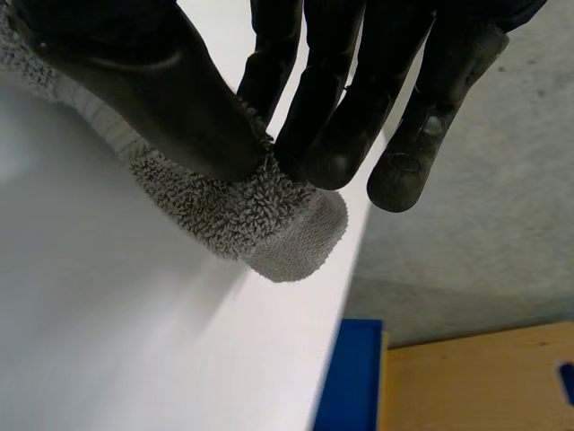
Input: How far is the surface at [489, 71] located from the surface at [570, 225], in millimeters? Number only.
Output: 353
Input: How far is the surface at [424, 277] located from the surface at [559, 181], in millimeters? Number only.
Output: 363
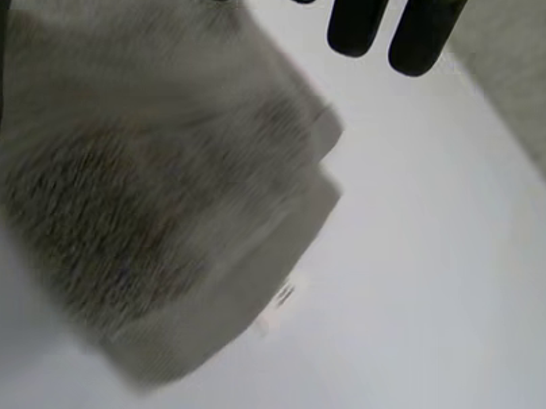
Input: How far is the surface at [507, 14] located from the surface at [525, 392], in millimeters? Number only.
Output: 437
Input: How far is the surface at [412, 323] located from the surface at [415, 145], in millimeters? Number only.
Output: 156
